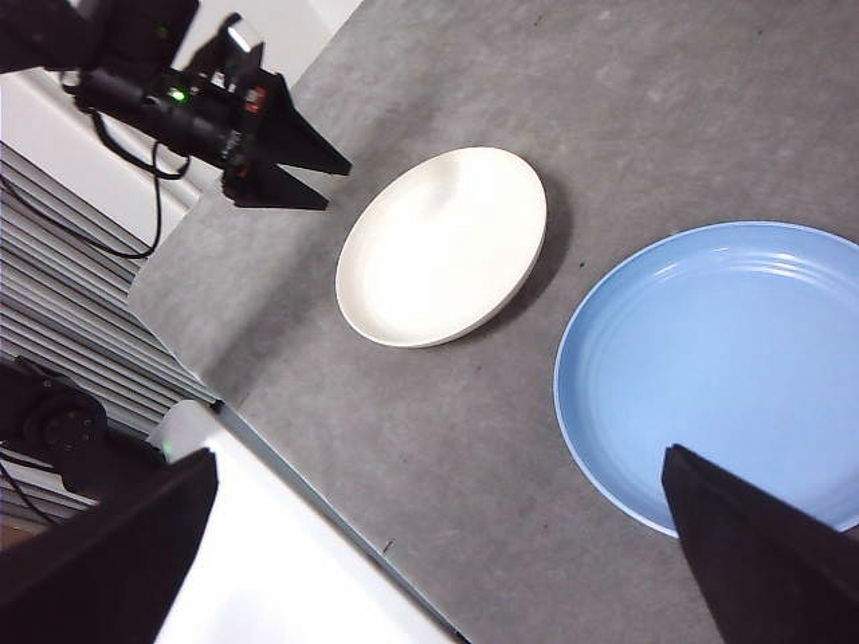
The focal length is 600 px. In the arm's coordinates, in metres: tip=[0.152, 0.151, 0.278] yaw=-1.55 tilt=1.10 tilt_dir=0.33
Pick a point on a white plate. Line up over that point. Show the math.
White plate: pixel (443, 247)
Going straight down, the gripper lands: below the image
Offset right in the image ≈ -0.134 m
Offset up in the image ≈ 0.319 m
Image right, in the arm's axes = (cos(yaw), sin(yaw)) = (cos(-1.55), sin(-1.55)) = (0.021, -1.000)
Image up, in the arm's axes = (-sin(yaw), cos(yaw)) = (1.000, 0.021)
Move = offset right * image right + offset up * image up = -0.134 * (0.021, -1.000) + 0.319 * (1.000, 0.021) = (0.316, 0.141) m
New position = tip + move = (0.152, 0.151) + (0.316, 0.141) = (0.468, 0.292) m
Distance to move = sqrt(0.316^2 + 0.141^2) = 0.346 m
Lined up before moving (within 0.02 m)? 0.346 >= 0.02, so no
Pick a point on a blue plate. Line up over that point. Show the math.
Blue plate: pixel (725, 362)
Going straight down, the gripper lands: below the image
Offset right in the image ≈ 0.051 m
Offset up in the image ≈ 0.149 m
Image right, in the arm's axes = (cos(yaw), sin(yaw)) = (cos(-1.55), sin(-1.55)) = (0.021, -1.000)
Image up, in the arm's axes = (-sin(yaw), cos(yaw)) = (1.000, 0.021)
Move = offset right * image right + offset up * image up = 0.051 * (0.021, -1.000) + 0.149 * (1.000, 0.021) = (0.150, -0.048) m
New position = tip + move = (0.152, 0.151) + (0.150, -0.048) = (0.302, 0.103) m
Distance to move = sqrt(0.150^2 + (-0.048)^2) = 0.157 m
Lined up before moving (within 0.02 m)? 0.157 >= 0.02, so no
